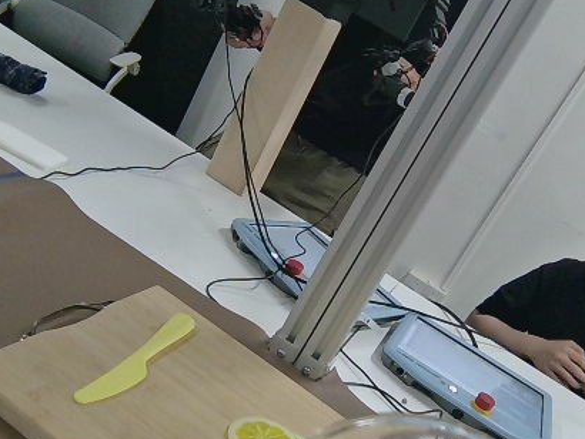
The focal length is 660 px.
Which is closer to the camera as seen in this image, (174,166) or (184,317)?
(184,317)

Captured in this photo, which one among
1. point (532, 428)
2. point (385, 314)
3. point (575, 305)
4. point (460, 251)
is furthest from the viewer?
point (460, 251)

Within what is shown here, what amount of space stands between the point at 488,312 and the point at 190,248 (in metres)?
0.923

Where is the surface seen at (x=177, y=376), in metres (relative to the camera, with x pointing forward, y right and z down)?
(0.571, -0.099, 0.136)

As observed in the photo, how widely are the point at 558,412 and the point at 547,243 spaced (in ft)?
4.474

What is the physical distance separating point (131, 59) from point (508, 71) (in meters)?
2.105

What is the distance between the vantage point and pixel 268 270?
3.602ft

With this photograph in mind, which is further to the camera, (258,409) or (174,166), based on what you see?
(174,166)

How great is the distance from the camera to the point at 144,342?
59.2cm

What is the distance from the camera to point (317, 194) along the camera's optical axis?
1.684 m

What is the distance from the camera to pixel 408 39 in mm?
1222

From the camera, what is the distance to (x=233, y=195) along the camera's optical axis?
1.370m

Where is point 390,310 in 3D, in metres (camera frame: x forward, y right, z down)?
(1.141, 0.171, 0.159)

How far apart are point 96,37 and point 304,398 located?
2.271 metres

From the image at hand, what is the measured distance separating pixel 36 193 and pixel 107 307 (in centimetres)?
22.7

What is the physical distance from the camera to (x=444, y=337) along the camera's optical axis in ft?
3.773

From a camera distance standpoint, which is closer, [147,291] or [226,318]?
[147,291]

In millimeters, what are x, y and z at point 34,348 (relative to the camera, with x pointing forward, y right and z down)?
(524, -200, 101)

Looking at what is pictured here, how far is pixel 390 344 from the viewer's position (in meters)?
1.032

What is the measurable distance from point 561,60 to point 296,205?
1.226 meters

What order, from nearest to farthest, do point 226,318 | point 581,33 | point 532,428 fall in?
point 226,318 → point 532,428 → point 581,33

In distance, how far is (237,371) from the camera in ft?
2.021

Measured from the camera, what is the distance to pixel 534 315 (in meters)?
1.588
